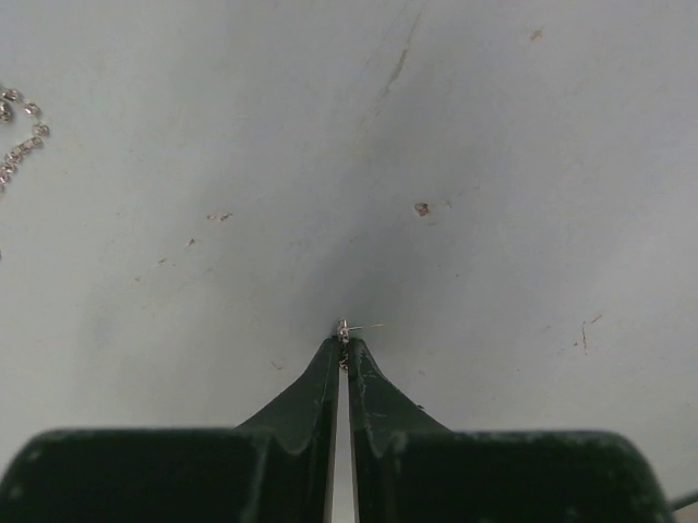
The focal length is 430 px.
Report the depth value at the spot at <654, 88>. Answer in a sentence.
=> From the lens, the spot at <654, 88> is about 8.8 cm away.
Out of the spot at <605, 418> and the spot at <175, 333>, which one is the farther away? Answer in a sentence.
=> Checking the spot at <605, 418> against the spot at <175, 333>, the farther from the camera turns out to be the spot at <175, 333>.
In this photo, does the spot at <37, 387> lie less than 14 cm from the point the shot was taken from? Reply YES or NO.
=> NO
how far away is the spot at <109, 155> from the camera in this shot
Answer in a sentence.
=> The camera's distance to the spot at <109, 155> comes out to 11.7 cm.
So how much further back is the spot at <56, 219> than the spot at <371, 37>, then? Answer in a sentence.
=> The additional distance from the camera to the spot at <56, 219>, beyond the spot at <371, 37>, is 4.6 cm.
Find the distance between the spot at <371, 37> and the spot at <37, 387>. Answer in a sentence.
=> The distance from the spot at <371, 37> to the spot at <37, 387> is 23.0 cm.
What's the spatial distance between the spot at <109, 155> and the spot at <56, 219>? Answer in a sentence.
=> Measured point to point, the spot at <109, 155> and the spot at <56, 219> are 3.7 cm apart.
